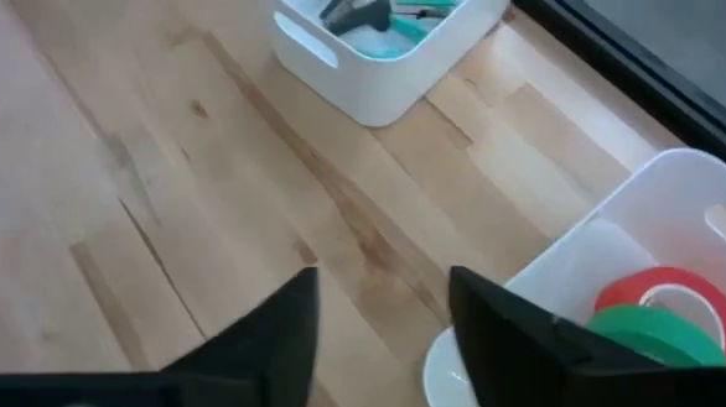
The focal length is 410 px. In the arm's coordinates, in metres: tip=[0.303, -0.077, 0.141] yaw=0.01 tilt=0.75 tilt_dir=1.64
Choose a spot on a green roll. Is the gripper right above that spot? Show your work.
Green roll: at (662, 333)
Where the gripper would land: (385, 345)
Gap right in the picture ≈ 0.121 m
Gap up in the picture ≈ -0.002 m
Picture right, in the arm's axes = (cos(yaw), sin(yaw)) = (cos(0.01), sin(0.01)) = (1.000, 0.010)
Picture up, in the arm's axes = (-sin(yaw), cos(yaw)) = (-0.010, 1.000)
Move = gap right · picture right + gap up · picture up = 0.121 · (1.000, 0.010) + (-0.002) · (-0.010, 1.000) = (0.121, -0.001) m
Goal = tip + move = (0.303, -0.077) + (0.121, -0.001) = (0.424, -0.078) m
Length of the move = √(0.121² + (-0.001)²) = 0.121 m
Lined up (within 0.02 m)? 0.121 ≥ 0.02, so no
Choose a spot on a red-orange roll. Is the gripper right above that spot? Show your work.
Red-orange roll: at (662, 293)
Where the gripper would land: (385, 345)
Gap right in the picture ≈ 0.144 m
Gap up in the picture ≈ 0.022 m
Picture right, in the arm's axes = (cos(yaw), sin(yaw)) = (cos(0.01), sin(0.01)) = (1.000, 0.010)
Picture up, in the arm's axes = (-sin(yaw), cos(yaw)) = (-0.010, 1.000)
Move = gap right · picture right + gap up · picture up = 0.144 · (1.000, 0.010) + 0.022 · (-0.010, 1.000) = (0.144, 0.023) m
Goal = tip + move = (0.303, -0.077) + (0.144, 0.023) = (0.447, -0.054) m
Length of the move = √(0.144² + 0.023²) = 0.146 m
Lined up (within 0.02 m)? 0.146 ≥ 0.02, so no
